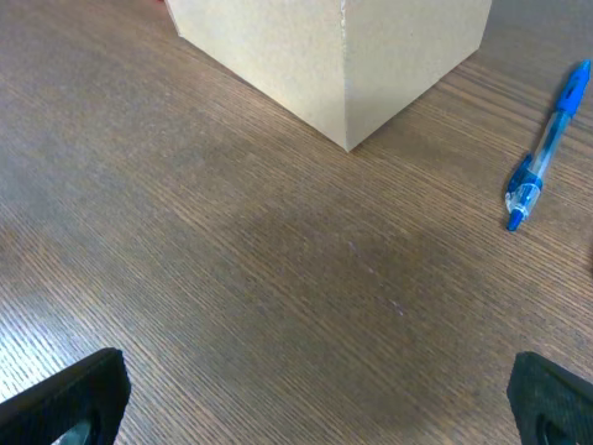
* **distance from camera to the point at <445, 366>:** 17.4 cm
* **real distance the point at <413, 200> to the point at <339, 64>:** 8.3 cm
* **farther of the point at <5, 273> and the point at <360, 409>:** The point at <5, 273>
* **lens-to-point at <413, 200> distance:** 22.1 cm
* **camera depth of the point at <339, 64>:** 19.4 cm
